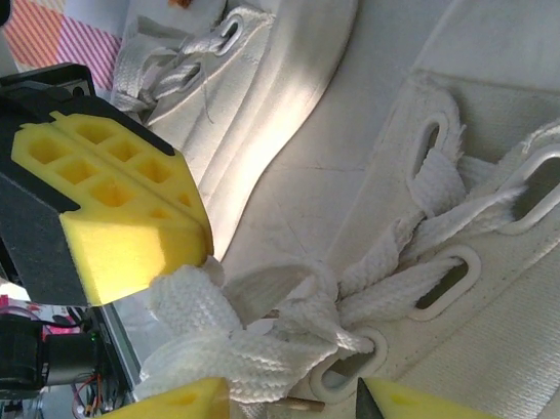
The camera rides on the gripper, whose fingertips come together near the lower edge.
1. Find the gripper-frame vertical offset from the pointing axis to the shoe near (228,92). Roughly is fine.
Move 2 in up.
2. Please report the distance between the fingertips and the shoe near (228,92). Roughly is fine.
7 in in a straight line.
